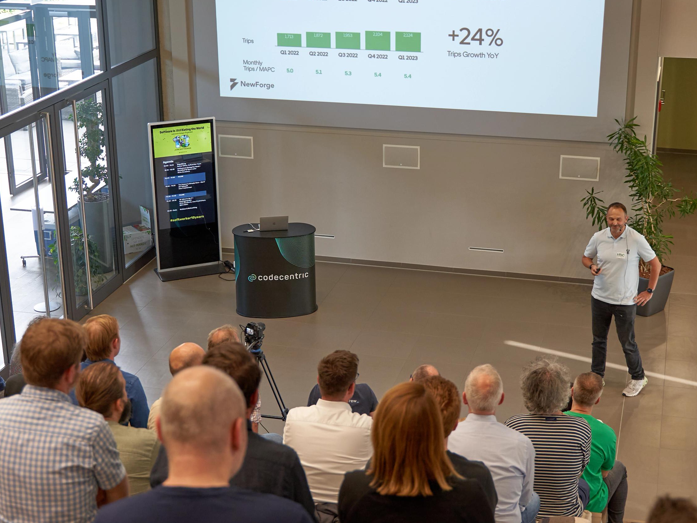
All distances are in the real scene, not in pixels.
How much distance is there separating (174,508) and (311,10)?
816 centimetres

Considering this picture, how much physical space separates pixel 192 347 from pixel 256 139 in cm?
581

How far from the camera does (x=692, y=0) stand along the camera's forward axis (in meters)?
8.99

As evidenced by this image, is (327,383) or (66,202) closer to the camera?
(327,383)

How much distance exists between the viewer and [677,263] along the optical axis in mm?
10287

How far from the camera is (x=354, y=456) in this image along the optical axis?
3.98m

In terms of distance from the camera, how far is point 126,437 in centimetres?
374

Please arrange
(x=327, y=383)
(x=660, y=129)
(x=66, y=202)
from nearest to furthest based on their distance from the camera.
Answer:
(x=327, y=383), (x=66, y=202), (x=660, y=129)

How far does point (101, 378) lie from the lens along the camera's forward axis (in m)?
3.53

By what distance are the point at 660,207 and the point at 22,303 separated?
5963 millimetres

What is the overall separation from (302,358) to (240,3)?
12.4 ft

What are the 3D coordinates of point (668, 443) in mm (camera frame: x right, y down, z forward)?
(2249, 1276, 6949)

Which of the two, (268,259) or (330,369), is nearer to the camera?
(330,369)

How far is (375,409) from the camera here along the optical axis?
2.87 meters

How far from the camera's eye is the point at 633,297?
294 inches

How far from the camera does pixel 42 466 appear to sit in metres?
2.88

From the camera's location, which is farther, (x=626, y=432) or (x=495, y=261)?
(x=495, y=261)

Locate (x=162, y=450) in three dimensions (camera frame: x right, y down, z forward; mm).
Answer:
(-596, 604, 3169)

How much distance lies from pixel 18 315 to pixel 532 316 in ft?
14.7

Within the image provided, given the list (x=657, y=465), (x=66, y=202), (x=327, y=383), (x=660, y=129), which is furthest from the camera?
(x=660, y=129)

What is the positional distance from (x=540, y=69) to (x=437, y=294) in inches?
91.2

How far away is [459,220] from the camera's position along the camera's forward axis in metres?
9.97

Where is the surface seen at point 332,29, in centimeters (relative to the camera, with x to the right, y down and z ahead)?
(-15, -224, 960)
